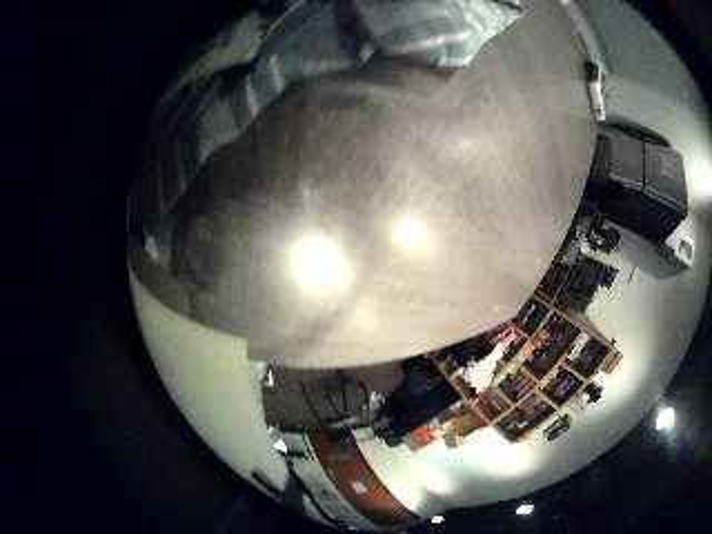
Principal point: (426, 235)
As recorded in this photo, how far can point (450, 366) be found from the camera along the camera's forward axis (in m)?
1.819

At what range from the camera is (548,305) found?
136.2 centimetres

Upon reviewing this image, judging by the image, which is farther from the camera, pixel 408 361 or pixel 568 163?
pixel 408 361

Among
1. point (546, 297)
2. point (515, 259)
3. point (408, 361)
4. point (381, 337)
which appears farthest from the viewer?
point (408, 361)

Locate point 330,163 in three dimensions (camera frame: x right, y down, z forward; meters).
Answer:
(-0.047, -0.034, 0.069)

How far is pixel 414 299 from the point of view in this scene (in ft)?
0.455

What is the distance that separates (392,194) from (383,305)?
8.5 centimetres

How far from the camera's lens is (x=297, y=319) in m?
0.086

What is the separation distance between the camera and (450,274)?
152 millimetres

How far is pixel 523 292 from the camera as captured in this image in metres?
0.341

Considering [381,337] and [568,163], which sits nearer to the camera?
[381,337]

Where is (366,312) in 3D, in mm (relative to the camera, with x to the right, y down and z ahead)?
(-47, 59, 115)

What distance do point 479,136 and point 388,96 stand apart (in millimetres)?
72

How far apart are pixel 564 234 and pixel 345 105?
1.781 feet

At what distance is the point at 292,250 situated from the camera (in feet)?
0.241

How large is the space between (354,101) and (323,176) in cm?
4.0

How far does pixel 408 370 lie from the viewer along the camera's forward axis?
159.6cm

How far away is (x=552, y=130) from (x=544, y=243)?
0.687ft

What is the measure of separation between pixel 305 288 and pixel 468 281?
5.89 inches

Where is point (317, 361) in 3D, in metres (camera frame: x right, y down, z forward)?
(-0.097, 0.111, 0.106)

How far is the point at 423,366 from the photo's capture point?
1.636 m

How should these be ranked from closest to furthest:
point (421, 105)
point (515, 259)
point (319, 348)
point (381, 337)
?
point (421, 105), point (319, 348), point (381, 337), point (515, 259)

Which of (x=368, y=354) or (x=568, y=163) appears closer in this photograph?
(x=368, y=354)
